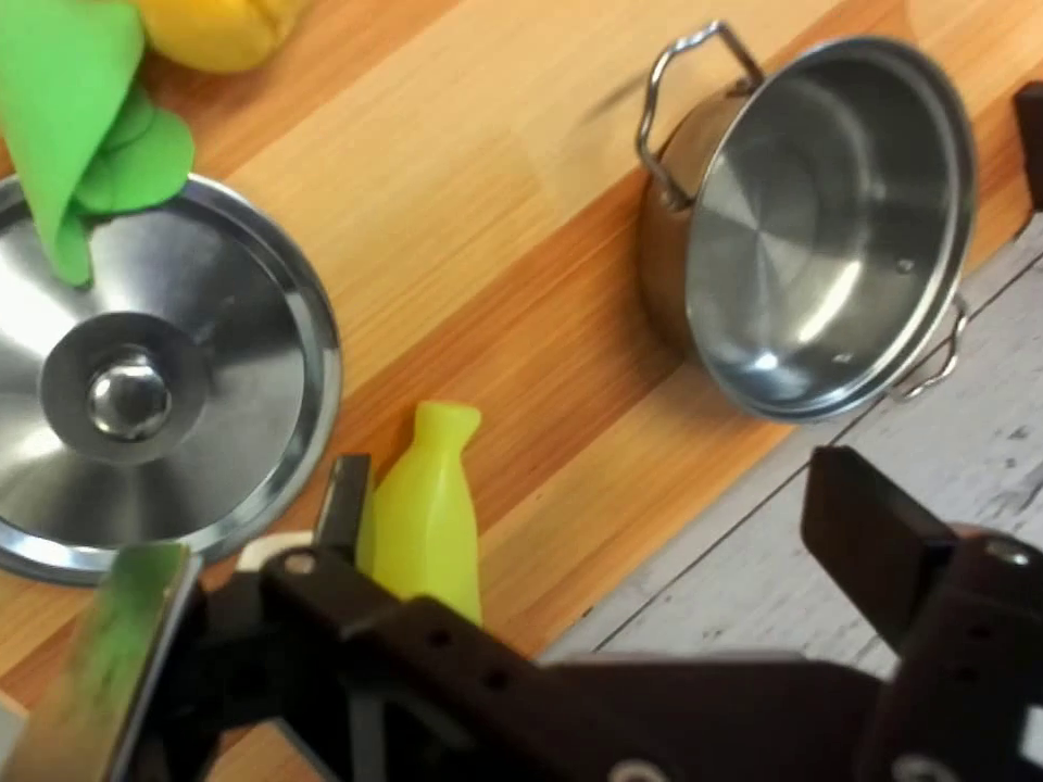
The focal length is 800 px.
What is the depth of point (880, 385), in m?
0.223
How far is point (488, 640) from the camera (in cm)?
9.3
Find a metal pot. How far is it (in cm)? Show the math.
Pixel: (808, 204)
Edge pixels: (642, 215), (969, 234)
Span in the image = √((969 − 642)² + (234 − 215)²) = 328 px
Actual span ≈ 9.2 cm
Distance = focal length × actual span ÷ span in the image = 800 × 9.2 ÷ 328 = 22.4 cm
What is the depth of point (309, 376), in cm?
19.1
